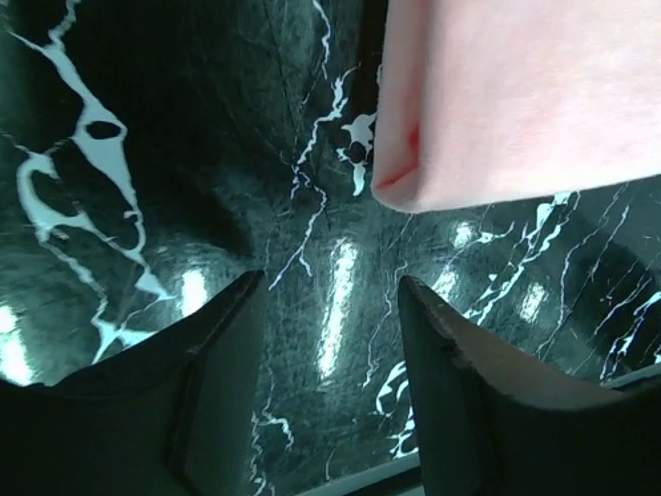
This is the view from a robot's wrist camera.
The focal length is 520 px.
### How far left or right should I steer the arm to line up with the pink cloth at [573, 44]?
right: 59 mm

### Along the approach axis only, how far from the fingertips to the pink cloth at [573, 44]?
about 32 mm

